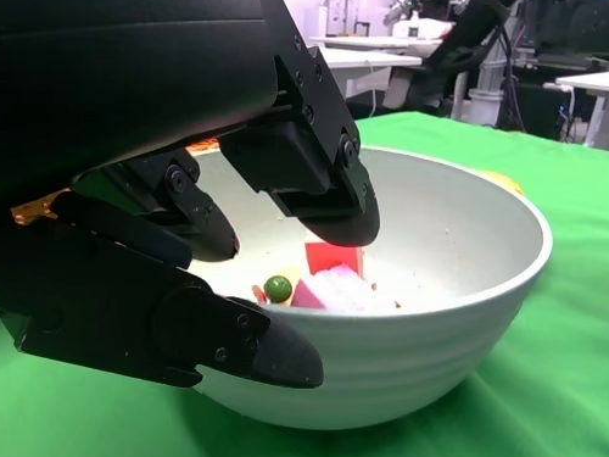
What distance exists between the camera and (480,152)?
0.675m

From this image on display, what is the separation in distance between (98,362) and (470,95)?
2956 millimetres

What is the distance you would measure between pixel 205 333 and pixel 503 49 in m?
2.876

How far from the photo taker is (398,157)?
0.335 meters

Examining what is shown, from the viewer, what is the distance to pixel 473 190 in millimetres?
302

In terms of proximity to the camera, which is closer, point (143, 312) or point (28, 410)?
point (143, 312)

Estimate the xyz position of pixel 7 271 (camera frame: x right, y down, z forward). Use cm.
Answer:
(-5.3, 0.8, 8.3)

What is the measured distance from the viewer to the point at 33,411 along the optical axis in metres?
0.221

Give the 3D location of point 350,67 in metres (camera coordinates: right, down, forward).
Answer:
(0.128, -0.453, 1.368)

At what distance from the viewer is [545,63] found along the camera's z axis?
124.07 inches

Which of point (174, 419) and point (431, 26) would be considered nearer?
point (174, 419)

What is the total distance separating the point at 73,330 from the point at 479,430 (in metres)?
0.202

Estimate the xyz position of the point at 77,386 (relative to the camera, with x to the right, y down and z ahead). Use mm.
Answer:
(-116, 81, 238)

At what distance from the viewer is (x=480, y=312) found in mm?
175

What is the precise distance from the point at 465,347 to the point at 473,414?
0.241 ft

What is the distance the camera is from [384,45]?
251.7 cm

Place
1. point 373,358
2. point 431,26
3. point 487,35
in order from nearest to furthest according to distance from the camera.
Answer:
point 373,358 → point 487,35 → point 431,26

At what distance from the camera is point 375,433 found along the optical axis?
0.223 m

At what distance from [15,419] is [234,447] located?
10.5 centimetres

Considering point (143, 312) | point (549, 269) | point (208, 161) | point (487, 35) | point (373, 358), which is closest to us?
point (143, 312)

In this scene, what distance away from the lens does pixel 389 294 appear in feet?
1.024

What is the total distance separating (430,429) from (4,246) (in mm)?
206

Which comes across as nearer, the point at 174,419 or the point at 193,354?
the point at 193,354
